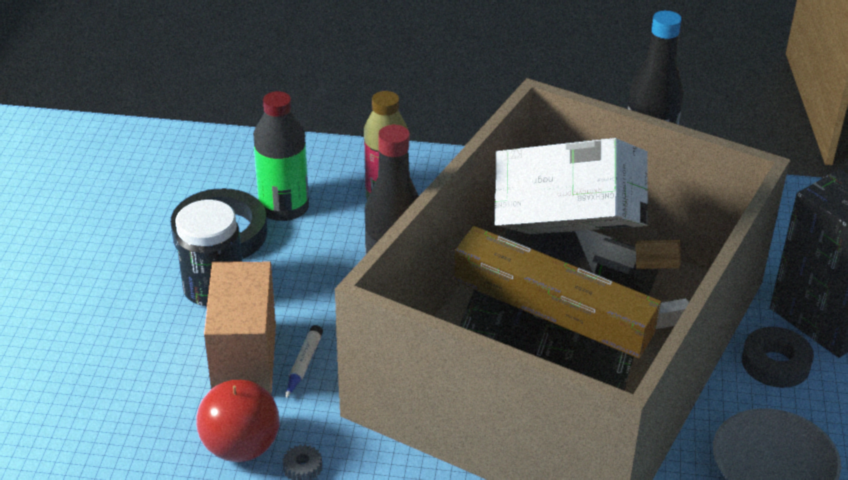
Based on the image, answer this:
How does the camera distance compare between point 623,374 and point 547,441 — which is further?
point 623,374

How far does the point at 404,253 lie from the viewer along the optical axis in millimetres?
1340

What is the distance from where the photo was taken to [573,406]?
1184 millimetres

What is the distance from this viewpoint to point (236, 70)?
296.7cm

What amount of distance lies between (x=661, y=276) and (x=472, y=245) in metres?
0.28

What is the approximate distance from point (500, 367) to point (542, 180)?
22.1cm

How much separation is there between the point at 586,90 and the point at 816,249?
156.2 cm

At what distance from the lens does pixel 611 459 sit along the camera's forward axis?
3.932 ft

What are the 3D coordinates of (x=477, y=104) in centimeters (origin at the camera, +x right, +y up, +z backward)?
(11.2, 28.3, -287.8)

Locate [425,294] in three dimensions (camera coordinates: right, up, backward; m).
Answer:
(0.002, -0.056, -1.427)

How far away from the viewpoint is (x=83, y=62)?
2984mm

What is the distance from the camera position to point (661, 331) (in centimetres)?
145.7

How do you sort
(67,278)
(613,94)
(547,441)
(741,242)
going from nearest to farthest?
(547,441) < (741,242) < (67,278) < (613,94)

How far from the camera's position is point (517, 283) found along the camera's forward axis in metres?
1.33

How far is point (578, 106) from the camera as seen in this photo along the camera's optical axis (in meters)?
1.49

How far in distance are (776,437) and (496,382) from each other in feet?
1.01

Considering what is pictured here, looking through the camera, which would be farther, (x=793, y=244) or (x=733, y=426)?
(x=793, y=244)
